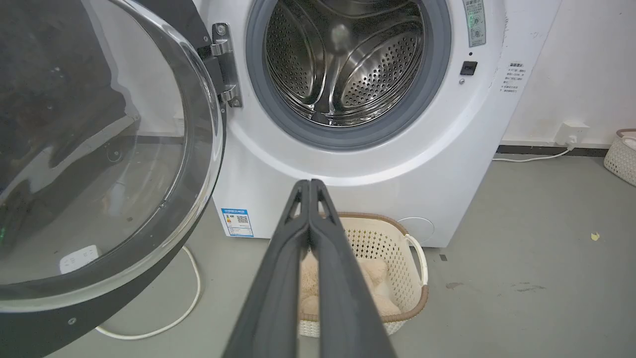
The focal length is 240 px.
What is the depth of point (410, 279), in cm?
49.1
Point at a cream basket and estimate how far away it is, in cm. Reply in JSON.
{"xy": [380, 239], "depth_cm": 59.4}
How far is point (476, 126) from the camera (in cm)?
43.5
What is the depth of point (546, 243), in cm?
68.2
